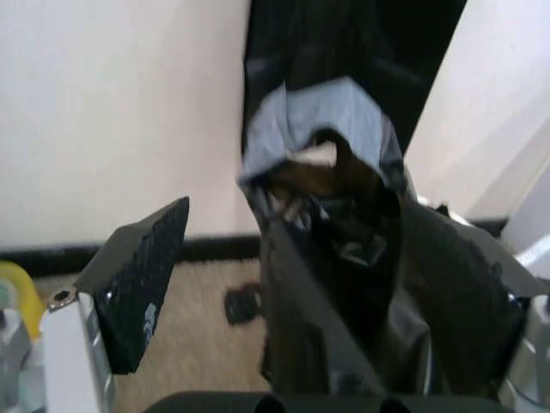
- Where along the depth axis is the surface at (319, 29), counting from the camera, in inches? Roughly is fine. Digits only.
= 15
- What is the depth value of the surface at (81, 36), in inches? Roughly is fine. Digits only.
= 13
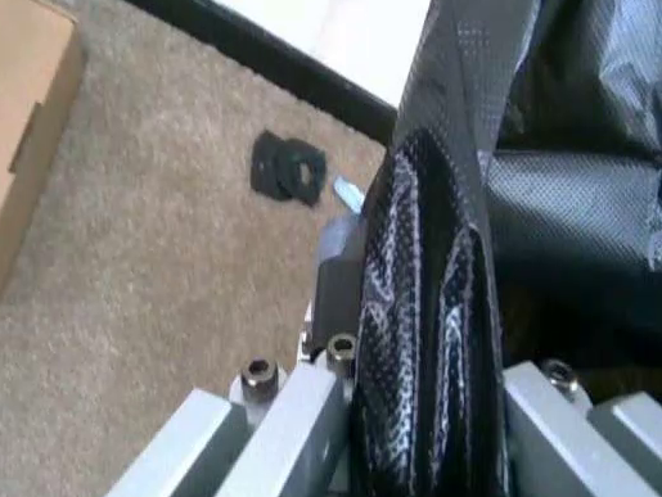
- Where along the depth axis is the surface at (57, 217), counting from the camera, in inches? Roughly is fine. Digits only.
= 15
- What is the depth value of the surface at (228, 333), in inches? Roughly is fine. Digits only.
= 16
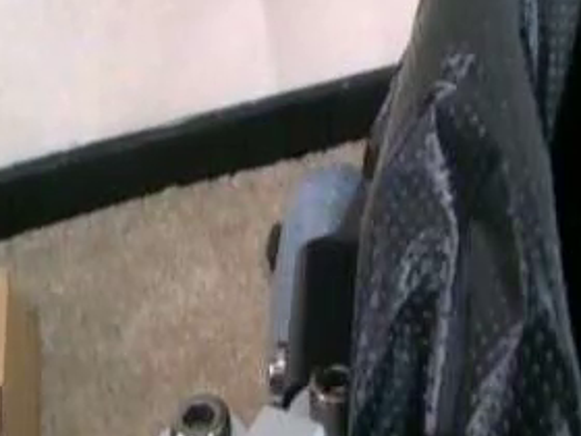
- Where along the depth axis is the surface at (509, 216), counting from the camera, in inches? Roughly is fine. Digits only.
= 3
- What is the depth value of the surface at (34, 287), in inches? Roughly is fine. Digits only.
= 21
